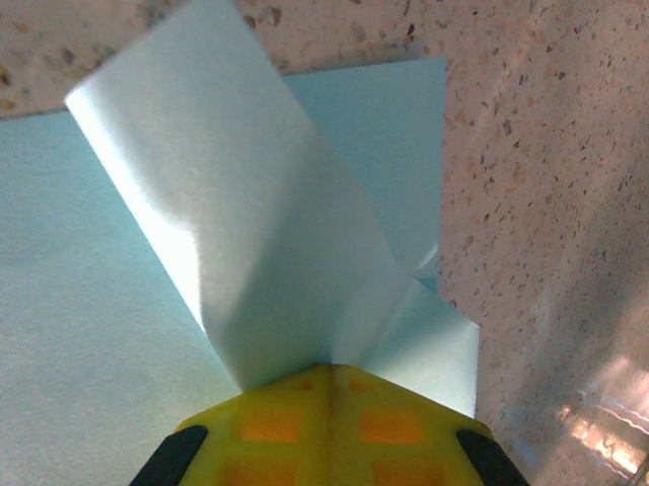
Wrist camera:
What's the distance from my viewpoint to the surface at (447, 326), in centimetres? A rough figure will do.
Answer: ~12 centimetres
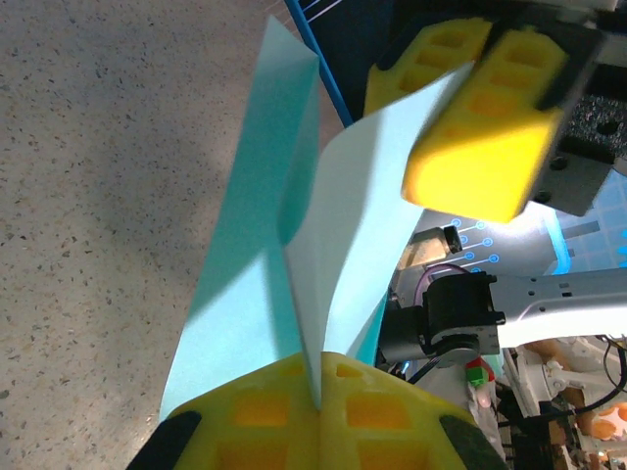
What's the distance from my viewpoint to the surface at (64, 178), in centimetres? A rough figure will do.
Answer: ~22 centimetres
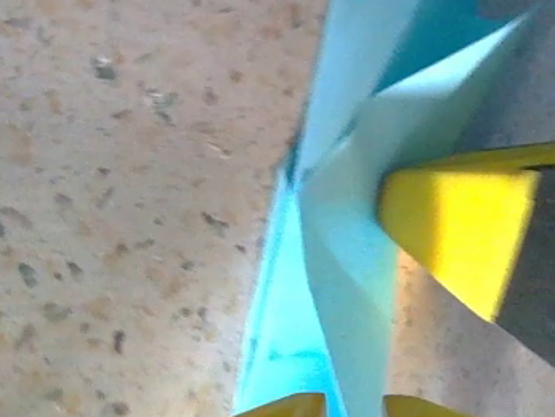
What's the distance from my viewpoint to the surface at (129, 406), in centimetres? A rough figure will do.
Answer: ~11 centimetres
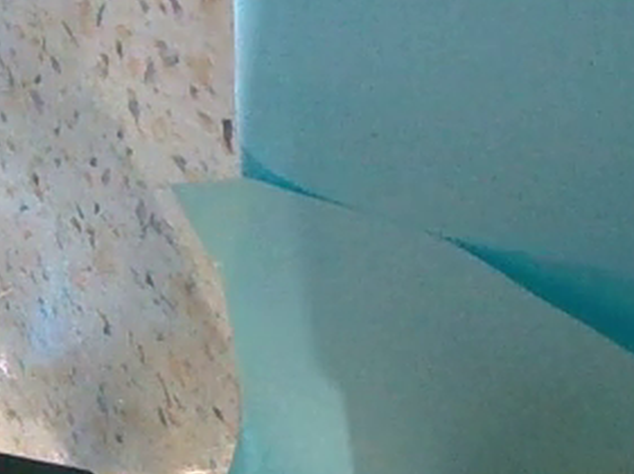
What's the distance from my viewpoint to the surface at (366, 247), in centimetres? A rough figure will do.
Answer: ~9 centimetres
